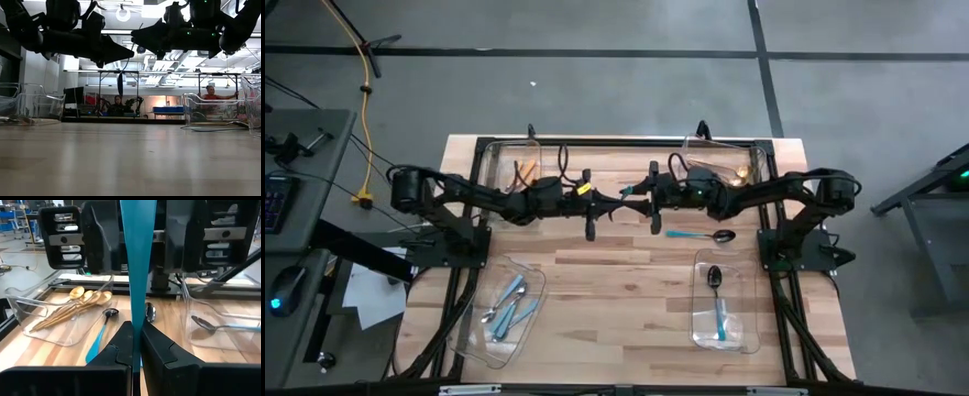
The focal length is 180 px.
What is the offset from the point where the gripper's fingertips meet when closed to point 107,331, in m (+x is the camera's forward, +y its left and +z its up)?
(0.300, 0.058, -0.059)

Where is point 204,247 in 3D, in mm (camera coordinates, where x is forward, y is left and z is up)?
(171, -70, 48)

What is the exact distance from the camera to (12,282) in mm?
2855

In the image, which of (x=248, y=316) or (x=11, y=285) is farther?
(x=11, y=285)

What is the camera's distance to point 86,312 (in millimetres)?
480

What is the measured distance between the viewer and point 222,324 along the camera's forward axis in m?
0.444

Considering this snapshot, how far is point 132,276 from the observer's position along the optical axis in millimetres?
91

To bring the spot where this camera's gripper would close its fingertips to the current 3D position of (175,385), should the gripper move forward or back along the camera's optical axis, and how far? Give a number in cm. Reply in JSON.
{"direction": "back", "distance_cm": 5.9}

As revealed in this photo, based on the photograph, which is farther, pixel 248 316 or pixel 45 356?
pixel 248 316

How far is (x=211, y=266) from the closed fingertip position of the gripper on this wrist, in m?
0.107

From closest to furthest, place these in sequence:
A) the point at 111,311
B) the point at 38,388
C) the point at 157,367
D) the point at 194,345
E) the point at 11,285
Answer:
the point at 38,388 → the point at 157,367 → the point at 194,345 → the point at 111,311 → the point at 11,285

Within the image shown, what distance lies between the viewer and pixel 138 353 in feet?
0.302

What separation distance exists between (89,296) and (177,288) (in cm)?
28.6

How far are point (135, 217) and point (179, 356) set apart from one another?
6.7 centimetres

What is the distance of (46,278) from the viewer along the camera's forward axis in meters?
3.038

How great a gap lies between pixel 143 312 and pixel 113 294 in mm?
497

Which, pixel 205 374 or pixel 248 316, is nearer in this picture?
pixel 205 374

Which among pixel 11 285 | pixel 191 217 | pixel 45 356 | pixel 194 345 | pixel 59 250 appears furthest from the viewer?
pixel 11 285

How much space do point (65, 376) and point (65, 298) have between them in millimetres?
542

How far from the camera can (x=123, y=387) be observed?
1.40 inches

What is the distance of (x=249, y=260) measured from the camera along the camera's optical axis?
0.516 meters

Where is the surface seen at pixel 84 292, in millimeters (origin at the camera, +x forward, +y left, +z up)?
(550, 148, 18)

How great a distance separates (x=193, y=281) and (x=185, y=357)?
0.579 m

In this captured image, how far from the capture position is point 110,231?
13.9cm

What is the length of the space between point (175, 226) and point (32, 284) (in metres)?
3.129

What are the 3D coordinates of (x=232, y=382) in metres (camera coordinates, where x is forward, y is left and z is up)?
(0.037, -0.021, -0.017)

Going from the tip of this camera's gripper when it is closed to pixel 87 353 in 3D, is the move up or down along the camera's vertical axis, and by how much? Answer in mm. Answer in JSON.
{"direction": "down", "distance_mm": 90}
